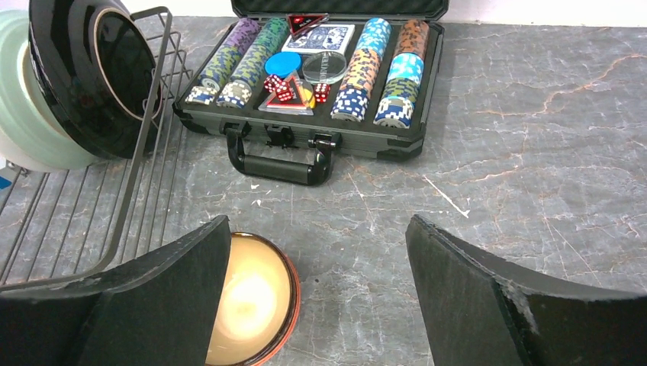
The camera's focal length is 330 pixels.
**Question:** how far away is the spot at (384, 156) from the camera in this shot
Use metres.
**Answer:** Around 0.383 m.

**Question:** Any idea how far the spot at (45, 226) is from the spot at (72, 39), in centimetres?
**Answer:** 27.7 cm

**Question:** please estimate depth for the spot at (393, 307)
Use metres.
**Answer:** Roughly 0.319 m from the viewpoint.

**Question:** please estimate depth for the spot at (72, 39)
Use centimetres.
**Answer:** About 33.1 cm from the camera.

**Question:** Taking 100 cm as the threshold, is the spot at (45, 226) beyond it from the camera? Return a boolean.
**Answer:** false

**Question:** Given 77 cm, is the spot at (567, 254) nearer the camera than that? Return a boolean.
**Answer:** true

